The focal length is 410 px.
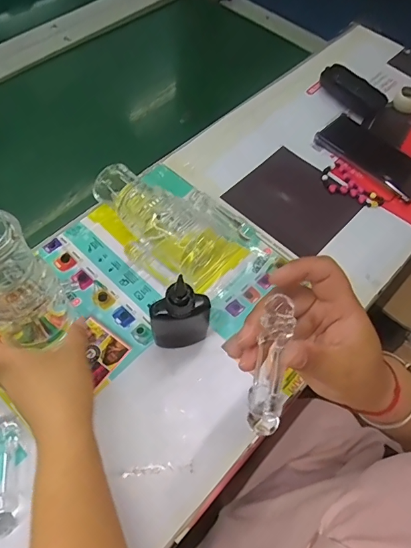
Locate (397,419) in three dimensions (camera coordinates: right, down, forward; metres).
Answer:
(0.157, 0.119, 0.337)

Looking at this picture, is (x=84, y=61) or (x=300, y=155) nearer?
(x=300, y=155)

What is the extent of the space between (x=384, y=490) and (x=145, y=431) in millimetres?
219

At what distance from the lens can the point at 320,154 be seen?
0.602 m

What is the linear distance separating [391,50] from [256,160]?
1.194 feet

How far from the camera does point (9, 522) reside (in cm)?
35.1

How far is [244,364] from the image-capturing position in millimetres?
275

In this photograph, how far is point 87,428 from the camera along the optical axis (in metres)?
0.327

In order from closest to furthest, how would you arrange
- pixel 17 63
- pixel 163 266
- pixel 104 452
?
1. pixel 104 452
2. pixel 163 266
3. pixel 17 63

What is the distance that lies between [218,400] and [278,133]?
15.76 inches

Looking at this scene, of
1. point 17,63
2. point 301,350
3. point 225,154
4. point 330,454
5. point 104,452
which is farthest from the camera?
point 17,63

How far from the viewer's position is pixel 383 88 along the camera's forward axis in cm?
67.4

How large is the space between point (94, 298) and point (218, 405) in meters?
0.182

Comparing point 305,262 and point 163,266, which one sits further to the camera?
point 163,266

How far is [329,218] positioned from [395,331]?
0.205 m

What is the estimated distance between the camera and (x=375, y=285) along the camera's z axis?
1.664ft

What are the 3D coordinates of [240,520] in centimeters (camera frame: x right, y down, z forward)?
(3.6, 25.2, 42.2)

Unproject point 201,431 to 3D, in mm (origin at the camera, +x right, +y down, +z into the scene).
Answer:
(-4, 154, 404)

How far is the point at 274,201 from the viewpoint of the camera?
0.559 m

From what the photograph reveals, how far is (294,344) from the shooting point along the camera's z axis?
0.844ft

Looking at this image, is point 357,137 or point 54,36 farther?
point 54,36

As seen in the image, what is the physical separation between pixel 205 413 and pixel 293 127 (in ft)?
1.430

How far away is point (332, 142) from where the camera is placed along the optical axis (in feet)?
1.995
